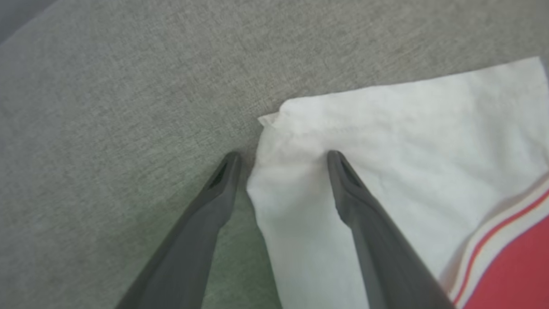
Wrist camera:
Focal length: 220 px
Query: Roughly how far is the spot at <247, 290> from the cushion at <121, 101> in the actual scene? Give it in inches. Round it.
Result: 4 in.
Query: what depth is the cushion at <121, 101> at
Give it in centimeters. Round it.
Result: 9 cm.
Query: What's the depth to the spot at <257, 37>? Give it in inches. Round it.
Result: 3 in.
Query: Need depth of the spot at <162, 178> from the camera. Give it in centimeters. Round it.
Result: 9 cm.
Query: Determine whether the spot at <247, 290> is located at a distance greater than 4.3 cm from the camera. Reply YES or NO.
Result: YES.
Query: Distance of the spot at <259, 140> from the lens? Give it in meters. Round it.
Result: 0.09 m.
